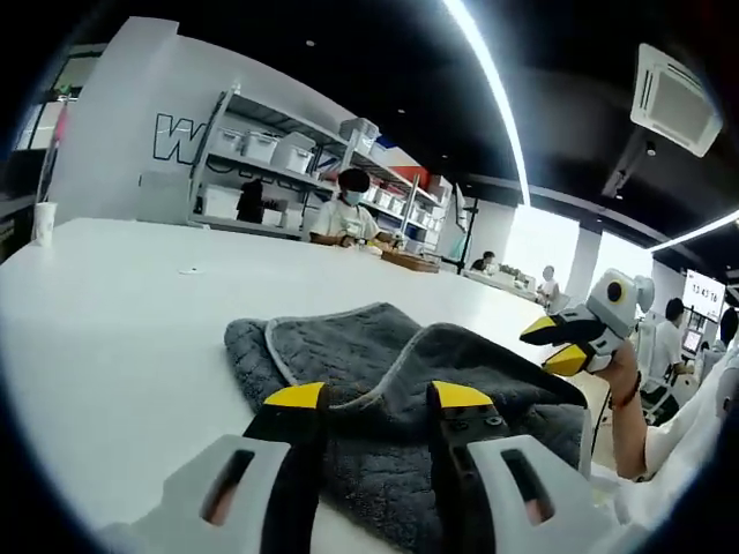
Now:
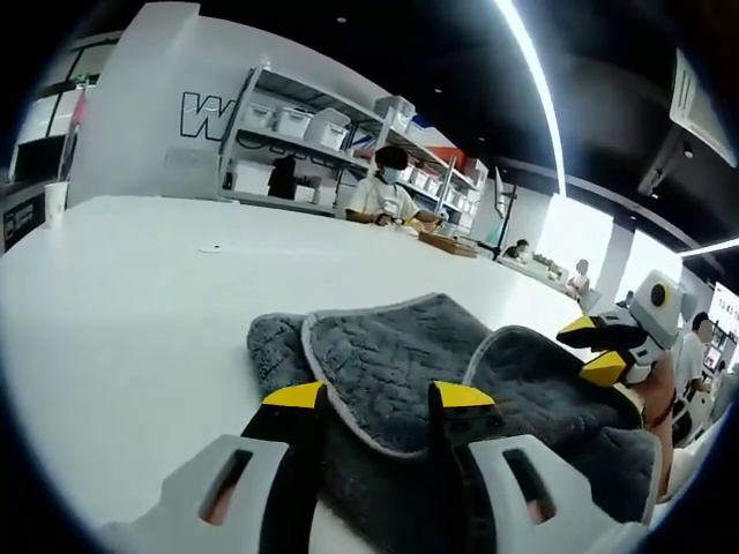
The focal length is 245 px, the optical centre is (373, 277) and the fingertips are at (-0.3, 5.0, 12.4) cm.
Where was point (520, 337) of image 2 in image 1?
[448, 332]
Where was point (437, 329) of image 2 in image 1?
[377, 330]
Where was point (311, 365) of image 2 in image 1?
[272, 354]
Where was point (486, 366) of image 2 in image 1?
[415, 356]
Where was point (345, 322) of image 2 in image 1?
[300, 326]
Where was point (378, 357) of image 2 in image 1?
[324, 349]
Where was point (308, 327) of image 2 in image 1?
[270, 328]
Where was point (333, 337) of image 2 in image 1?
[290, 336]
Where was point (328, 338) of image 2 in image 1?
[286, 337]
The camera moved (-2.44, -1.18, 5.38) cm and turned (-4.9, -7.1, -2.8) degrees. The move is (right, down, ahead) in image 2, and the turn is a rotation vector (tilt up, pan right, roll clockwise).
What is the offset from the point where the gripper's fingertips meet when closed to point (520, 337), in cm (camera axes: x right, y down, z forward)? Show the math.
Same point in image 1: (448, 332)
Lens distortion: too large to triangulate
Estimated depth ≈ 18.4 cm
Right of the camera ≈ 13.0 cm
Down from the camera ≈ 5.4 cm
Offset = (right, down, depth) - fingertips = (13.0, 5.4, 18.4) - (-0.3, 5.0, 12.4) = (13.3, 0.4, 6.0) cm
Is that point where the fingertips would close? no
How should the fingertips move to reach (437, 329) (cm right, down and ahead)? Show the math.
Same point in image 1: (377, 330)
Lens distortion: small
With the camera's turn undone = (377, 330) rotated by (4.9, 7.1, 2.8) degrees = (405, 310)
Shift in x = 405 - 437 = -32 px
Pixels from centre = 405 - 373 = 32 px
Depth = (focal length · move right - pixels from centre · move ahead) / shift = (245 · (-2.44) - 32 · 5.38) / (-32) = (-597.8 - 172.16) / (-32) = -769.96 / (-32) = 24.1 cm
Right of the camera ≈ 6.5 cm
Down from the camera ≈ 5.4 cm
Offset = (right, down, depth) - fingertips = (6.5, 5.4, 24.1) - (-0.3, 5.0, 12.4) = (6.8, 0.4, 11.7) cm
Is that point where the fingertips would close? no
